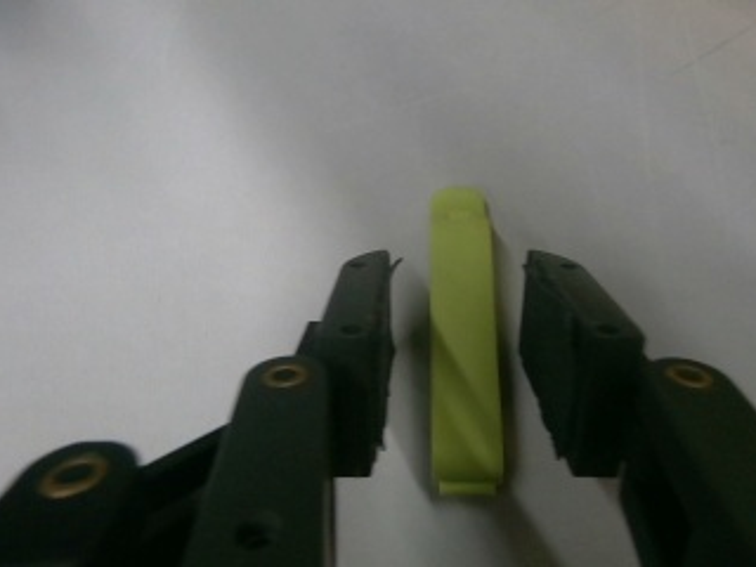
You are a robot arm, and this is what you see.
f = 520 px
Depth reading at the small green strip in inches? 3.7 inches
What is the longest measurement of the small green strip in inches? 2.6 inches
